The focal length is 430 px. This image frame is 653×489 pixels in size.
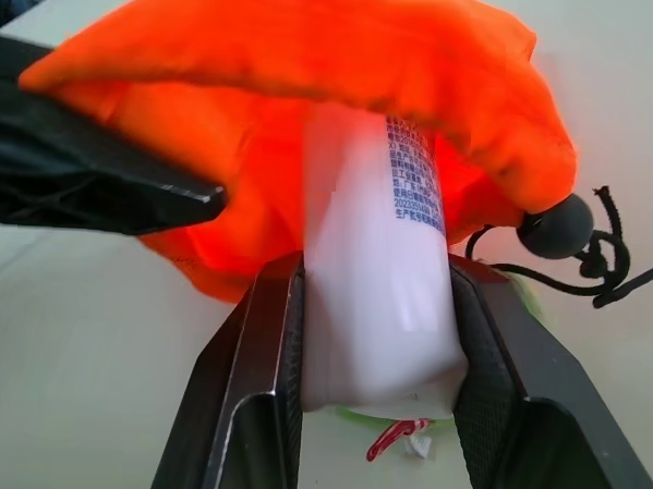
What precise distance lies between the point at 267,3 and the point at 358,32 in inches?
0.65

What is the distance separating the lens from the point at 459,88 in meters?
0.08

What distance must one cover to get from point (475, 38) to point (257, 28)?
0.04m

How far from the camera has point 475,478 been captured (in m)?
0.07

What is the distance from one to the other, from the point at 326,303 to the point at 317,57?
0.04 metres

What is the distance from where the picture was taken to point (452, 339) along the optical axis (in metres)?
0.07

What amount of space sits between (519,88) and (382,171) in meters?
0.03

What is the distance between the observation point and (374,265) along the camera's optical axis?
7.6 centimetres

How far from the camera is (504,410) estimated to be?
6.1 centimetres

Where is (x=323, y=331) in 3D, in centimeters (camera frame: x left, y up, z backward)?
(0.1, -1.5, -7.6)

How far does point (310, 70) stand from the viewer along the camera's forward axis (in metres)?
0.08

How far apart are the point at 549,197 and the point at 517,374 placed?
47 millimetres

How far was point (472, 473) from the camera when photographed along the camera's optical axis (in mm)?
71

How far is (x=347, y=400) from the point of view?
70 mm

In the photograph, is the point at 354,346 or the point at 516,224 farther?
the point at 516,224

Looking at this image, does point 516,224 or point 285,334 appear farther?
point 516,224

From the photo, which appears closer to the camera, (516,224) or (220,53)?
(220,53)

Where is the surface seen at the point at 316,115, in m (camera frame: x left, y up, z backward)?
(0.002, 0.027, -0.090)

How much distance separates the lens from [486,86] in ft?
0.27

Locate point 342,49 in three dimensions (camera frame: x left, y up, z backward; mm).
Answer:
(-3, 35, -77)
